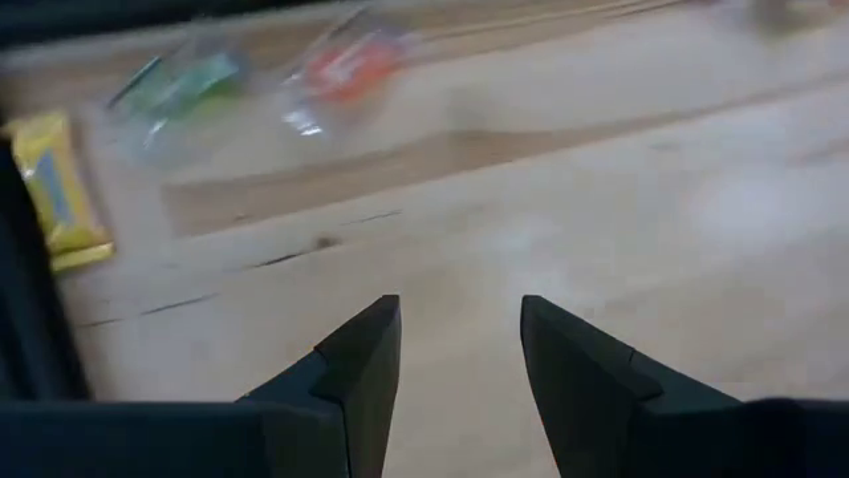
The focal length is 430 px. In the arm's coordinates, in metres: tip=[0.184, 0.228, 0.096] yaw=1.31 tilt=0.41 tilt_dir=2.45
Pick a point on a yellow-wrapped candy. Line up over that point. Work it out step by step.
Yellow-wrapped candy: at (77, 239)
Going straight down, the gripper lands at: (409, 285)
Gap right in the image ≈ -0.147 m
Gap up in the image ≈ 0.023 m
Image right, in the arm's axes = (cos(yaw), sin(yaw)) = (cos(1.31), sin(1.31)) = (0.258, 0.966)
Image up, in the arm's axes = (-sin(yaw), cos(yaw)) = (-0.966, 0.258)
Move = gap right × image right + gap up × image up = -0.147 × (0.258, 0.966) + 0.023 × (-0.966, 0.258) = (-0.060, -0.136) m
Goal = tip + move = (0.184, 0.228) + (-0.060, -0.136) = (0.124, 0.092) m
Length of the move = √((-0.060)² + (-0.136)²) = 0.149 m
Lined up before moving (within 0.02 m)? 0.149 ≥ 0.02, so no
